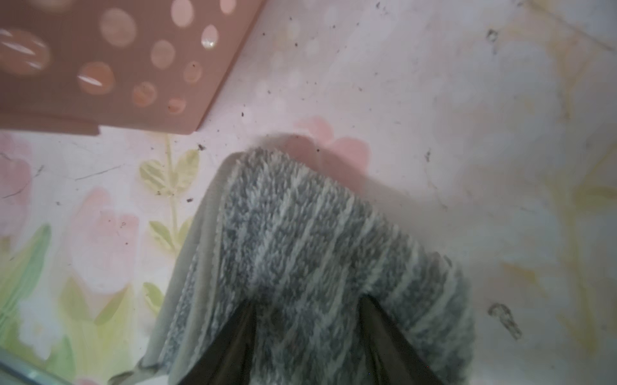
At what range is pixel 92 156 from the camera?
13.3 centimetres

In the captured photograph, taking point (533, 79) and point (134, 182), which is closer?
point (533, 79)

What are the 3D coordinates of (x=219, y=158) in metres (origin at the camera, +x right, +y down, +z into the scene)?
(-0.046, -0.015, 0.116)

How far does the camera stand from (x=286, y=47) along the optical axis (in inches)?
4.04

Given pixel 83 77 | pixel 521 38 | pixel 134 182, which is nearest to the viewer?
pixel 83 77

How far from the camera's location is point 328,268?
0.285 feet

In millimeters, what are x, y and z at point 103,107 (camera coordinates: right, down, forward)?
(-65, -24, 69)

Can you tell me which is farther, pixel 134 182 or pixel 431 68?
pixel 134 182

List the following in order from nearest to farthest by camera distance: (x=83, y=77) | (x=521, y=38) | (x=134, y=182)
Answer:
(x=83, y=77)
(x=521, y=38)
(x=134, y=182)

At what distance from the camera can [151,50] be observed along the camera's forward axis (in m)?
0.07

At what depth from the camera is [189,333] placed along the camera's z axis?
0.09m

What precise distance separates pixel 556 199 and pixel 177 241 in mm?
186

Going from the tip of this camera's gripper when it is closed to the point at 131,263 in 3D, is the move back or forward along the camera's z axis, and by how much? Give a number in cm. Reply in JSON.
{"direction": "forward", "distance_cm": 4.0}

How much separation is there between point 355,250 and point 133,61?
0.10m

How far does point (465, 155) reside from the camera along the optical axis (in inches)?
3.74

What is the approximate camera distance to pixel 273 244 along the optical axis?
8.8 centimetres

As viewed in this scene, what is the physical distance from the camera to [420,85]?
9.6 cm

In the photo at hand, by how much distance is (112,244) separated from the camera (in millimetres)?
137

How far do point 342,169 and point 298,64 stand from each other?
5.1 cm

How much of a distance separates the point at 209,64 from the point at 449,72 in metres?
0.10

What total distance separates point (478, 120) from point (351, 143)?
5.4cm

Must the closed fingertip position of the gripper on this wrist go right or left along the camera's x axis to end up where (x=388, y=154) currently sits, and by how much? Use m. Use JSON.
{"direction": "right", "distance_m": 0.038}

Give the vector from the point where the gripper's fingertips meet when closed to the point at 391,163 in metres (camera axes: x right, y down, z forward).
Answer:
(0.039, -0.061, 0.006)

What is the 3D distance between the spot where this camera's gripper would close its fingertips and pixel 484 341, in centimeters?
8.3

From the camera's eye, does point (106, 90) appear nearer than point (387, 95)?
Yes

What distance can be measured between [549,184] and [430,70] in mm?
67

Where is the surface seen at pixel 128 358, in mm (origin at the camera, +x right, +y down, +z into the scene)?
(-117, 105, 142)
